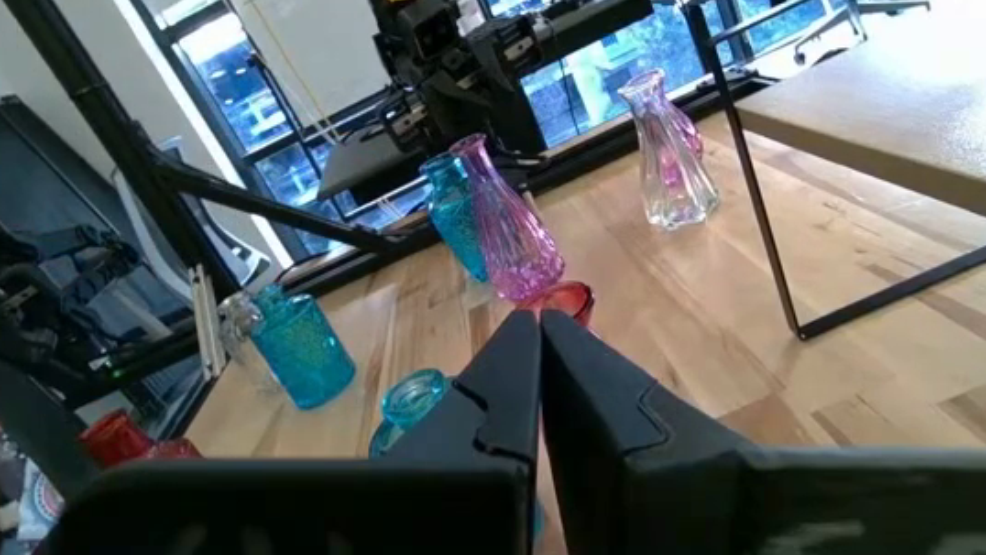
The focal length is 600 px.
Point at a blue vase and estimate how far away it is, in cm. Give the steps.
Location: (453, 206)
Edge pixels: (440, 157), (463, 264)
Size in the image = sqrt((463 - 440)^2 + (264 - 157)^2) = 109 px
Real size: about 10.7 cm
Depth = focal length * real size / size in the image = 600 * 10.7 / 109 = 58.9 cm
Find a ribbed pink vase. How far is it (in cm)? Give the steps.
Location: (526, 264)
Edge pixels: (462, 140), (539, 294)
Size in the image = sqrt((539 - 462)^2 + (294 - 140)^2) = 172 px
Real size: about 15.1 cm
Depth = focal length * real size / size in the image = 600 * 15.1 / 172 = 52.7 cm
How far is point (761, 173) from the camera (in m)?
0.548
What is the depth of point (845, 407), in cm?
29.0
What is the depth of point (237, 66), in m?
3.447
